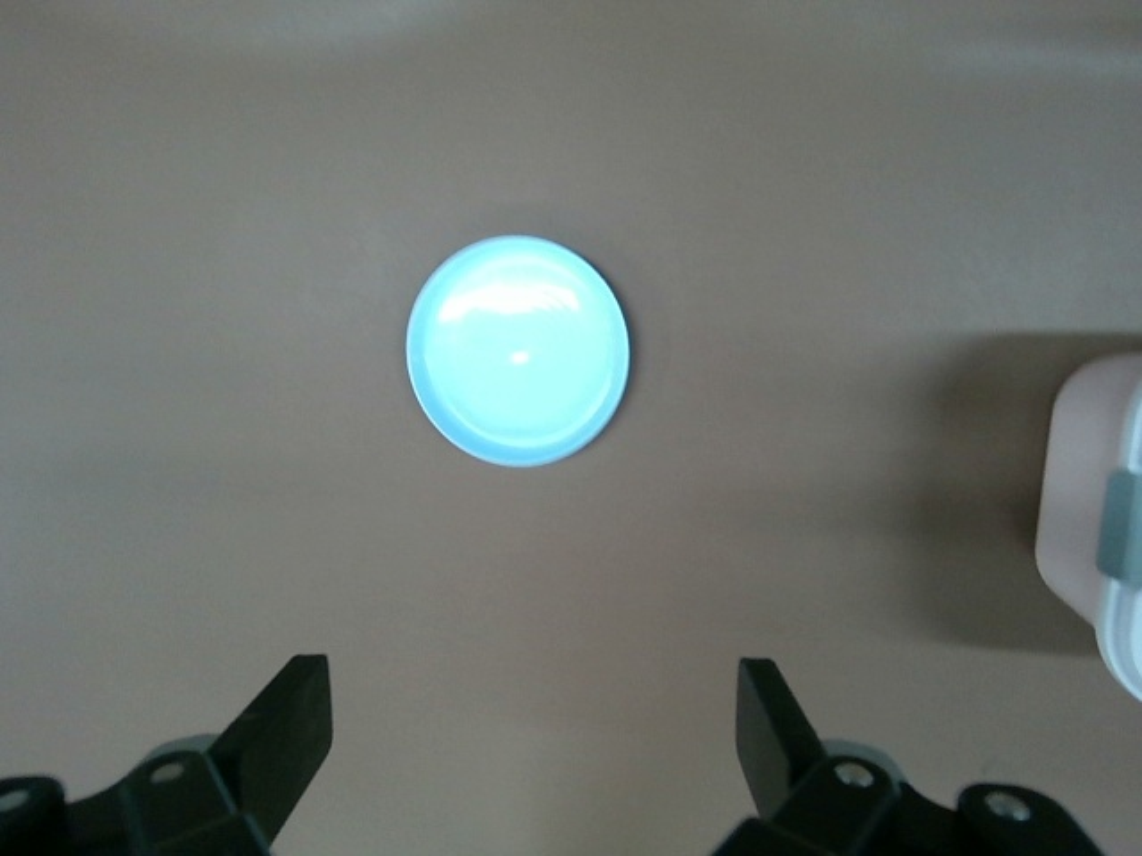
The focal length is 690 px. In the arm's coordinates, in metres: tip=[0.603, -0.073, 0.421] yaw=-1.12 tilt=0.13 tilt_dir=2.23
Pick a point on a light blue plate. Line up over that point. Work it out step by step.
Light blue plate: at (518, 329)
Where the gripper would land: (631, 451)
Offset right in the picture ≈ -0.092 m
Offset up in the picture ≈ 0.103 m
Picture right, in the arm's axes = (cos(yaw), sin(yaw)) = (cos(-1.12), sin(-1.12)) = (0.436, -0.900)
Picture up, in the arm's axes = (-sin(yaw), cos(yaw)) = (0.900, 0.436)
Move = offset right × picture right + offset up × picture up = -0.092 × (0.436, -0.900) + 0.103 × (0.900, 0.436) = (0.053, 0.128) m
New position = tip + move = (0.603, -0.073) + (0.053, 0.128) = (0.656, 0.055) m
Distance to move = √(0.053² + 0.128²) = 0.139 m
Lined up before the move (within 0.02 m)? 0.139 ≥ 0.02, so no
